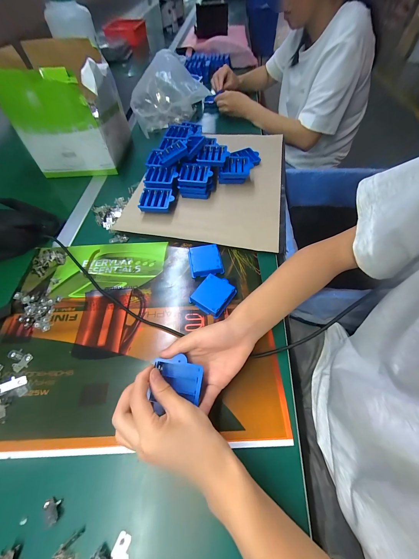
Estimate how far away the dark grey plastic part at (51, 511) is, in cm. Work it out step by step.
Opposite edges: (52, 496), (50, 526)
Real span ≈ 3.5 cm
Apparent span = √((52 − 50)² + (526 − 496)²) = 30 px
Focal length ≈ 230 px
Distance from the camera = focal length × real span ÷ apparent span = 230 × 3.5 ÷ 30 = 26.8 cm
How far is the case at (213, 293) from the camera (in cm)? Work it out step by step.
Opposite edges: (225, 278), (201, 311)
Real span ≈ 7.4 cm
Apparent span = √((225 − 201)² + (311 − 278)²) = 41 px
Distance from the camera = focal length × real span ÷ apparent span = 230 × 7.4 ÷ 41 = 41.5 cm
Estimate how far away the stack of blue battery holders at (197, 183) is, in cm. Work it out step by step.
Opposite edges: (177, 182), (213, 182)
Real span ≈ 8.8 cm
Apparent span = 213 − 177 = 36 px
Distance from the camera = focal length × real span ÷ apparent span = 230 × 8.8 ÷ 36 = 56.2 cm
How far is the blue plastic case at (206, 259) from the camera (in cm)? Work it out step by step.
Opposite edges: (189, 263), (221, 258)
Real span ≈ 6.5 cm
Apparent span = √((221 − 189)² + (263 − 258)²) = 32 px
Distance from the camera = focal length × real span ÷ apparent span = 230 × 6.5 ÷ 32 = 46.7 cm
